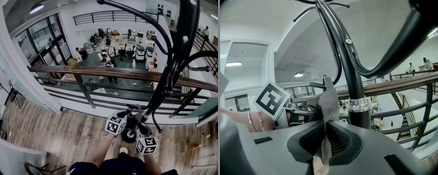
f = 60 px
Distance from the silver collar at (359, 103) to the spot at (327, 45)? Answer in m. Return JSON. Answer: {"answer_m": 3.56}
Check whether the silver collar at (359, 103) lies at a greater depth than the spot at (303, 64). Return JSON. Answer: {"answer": false}
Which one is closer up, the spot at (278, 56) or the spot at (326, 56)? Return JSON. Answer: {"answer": "spot at (278, 56)"}
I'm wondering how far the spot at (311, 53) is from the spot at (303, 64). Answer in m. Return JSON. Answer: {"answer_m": 1.23}
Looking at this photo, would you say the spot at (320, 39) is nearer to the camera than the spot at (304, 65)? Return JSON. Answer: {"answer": true}
